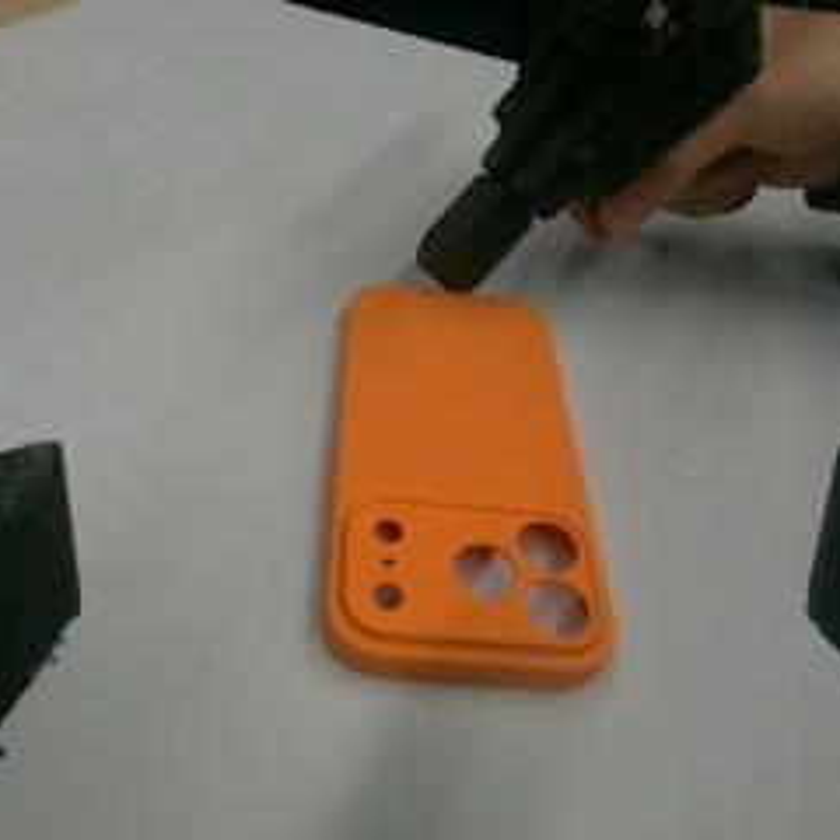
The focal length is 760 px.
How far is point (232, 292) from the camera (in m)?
0.292
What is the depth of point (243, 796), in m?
0.167
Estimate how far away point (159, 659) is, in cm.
18.6
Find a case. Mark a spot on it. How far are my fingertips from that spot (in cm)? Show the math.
Where the fingertips would meet: pixel (439, 470), depth ~ 11.4 cm
Case: pixel (456, 474), depth ~ 22.4 cm
Forward = object depth - fingertip depth = 22.4 - 11.4 = 11.0 cm
Right of the fingertips ~ 1.4 cm
Down from the fingertips ~ 0.8 cm
Straight-line distance = sqrt(forward**2 + right**2 + down**2) = sqrt(11.0**2 + 1.4**2 + 0.8**2) = 11.1 cm
